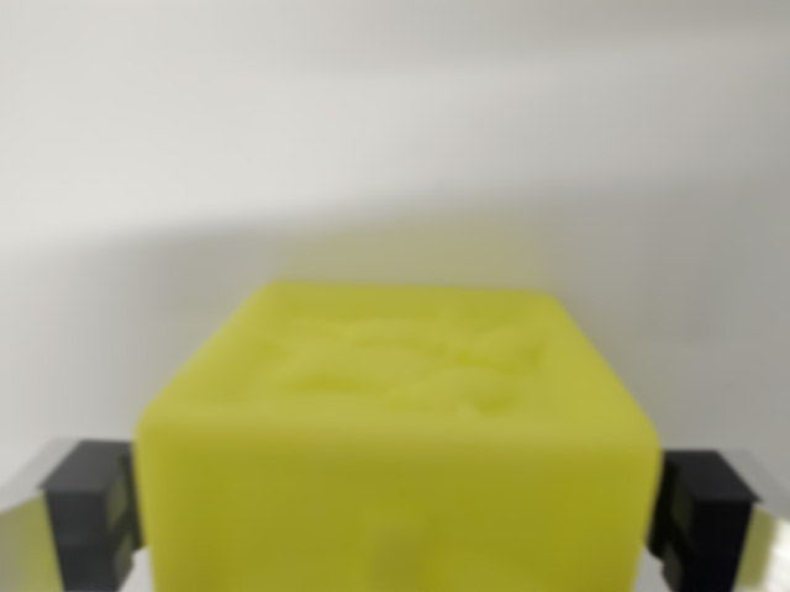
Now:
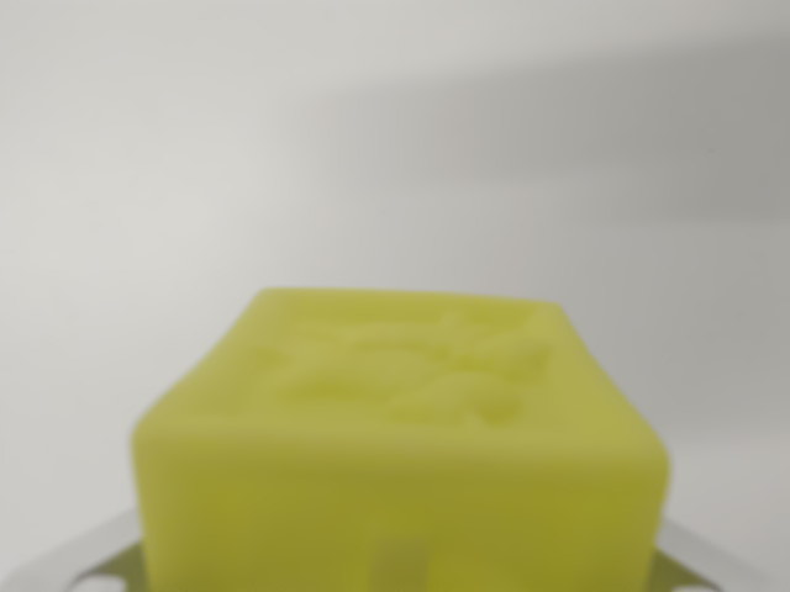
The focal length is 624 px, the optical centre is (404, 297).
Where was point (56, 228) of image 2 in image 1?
out of view
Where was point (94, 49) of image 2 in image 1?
out of view
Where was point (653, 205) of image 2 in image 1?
out of view
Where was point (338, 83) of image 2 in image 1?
[223, 30]
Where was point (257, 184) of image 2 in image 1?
[33, 286]
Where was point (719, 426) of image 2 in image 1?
out of view
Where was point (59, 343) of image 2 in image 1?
out of view
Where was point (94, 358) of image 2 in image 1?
out of view
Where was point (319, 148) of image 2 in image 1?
[182, 199]
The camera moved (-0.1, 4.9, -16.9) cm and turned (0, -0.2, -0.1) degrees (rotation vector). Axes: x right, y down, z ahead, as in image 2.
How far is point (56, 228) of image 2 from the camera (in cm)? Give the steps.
Match in image 1: out of view, so can't triangulate
Depth ≈ 29.1 cm
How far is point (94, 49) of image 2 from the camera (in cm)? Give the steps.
Match in image 1: out of view, so can't triangulate
Depth ≈ 26.8 cm
